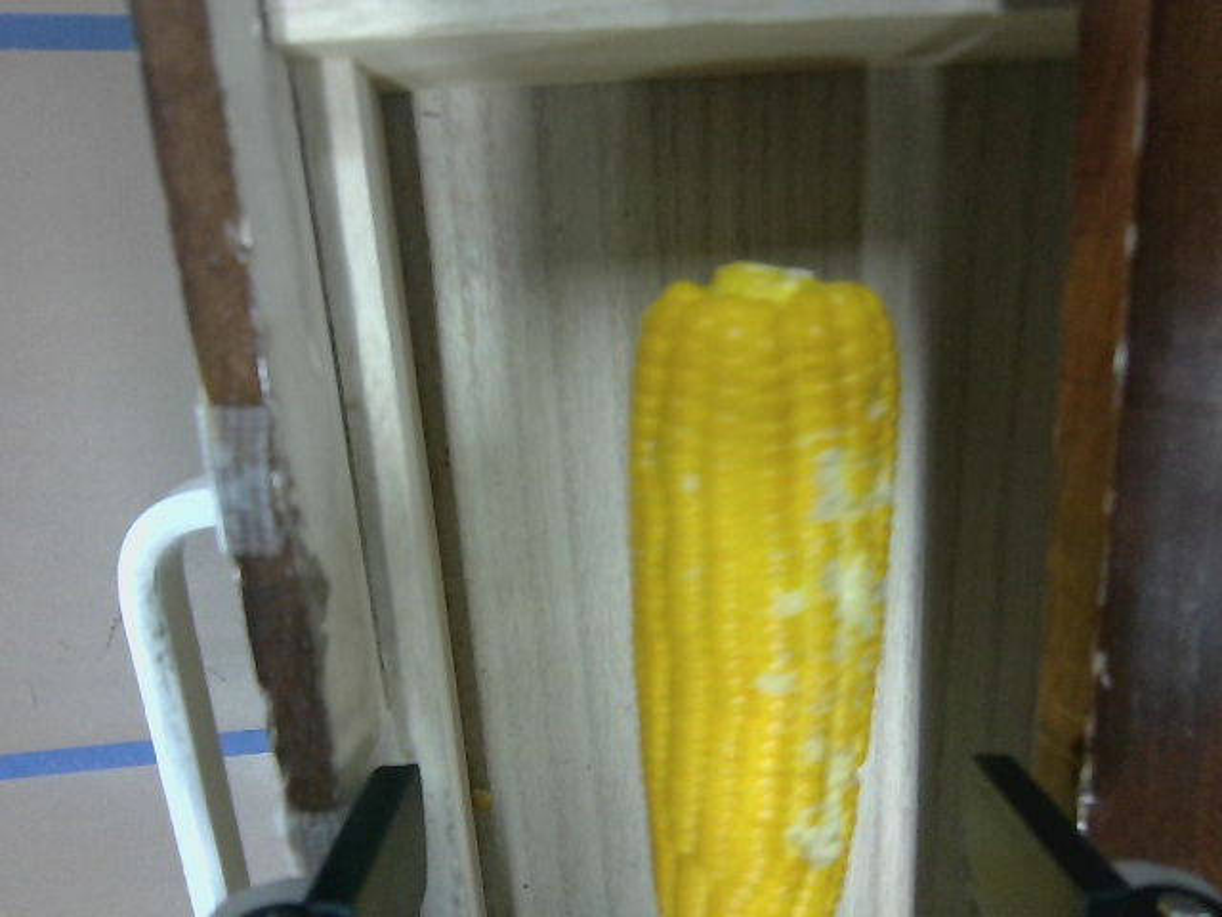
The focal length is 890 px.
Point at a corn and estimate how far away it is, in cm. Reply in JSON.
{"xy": [766, 367], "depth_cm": 14.7}
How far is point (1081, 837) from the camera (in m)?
0.116
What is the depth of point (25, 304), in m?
0.280
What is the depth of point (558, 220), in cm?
18.9
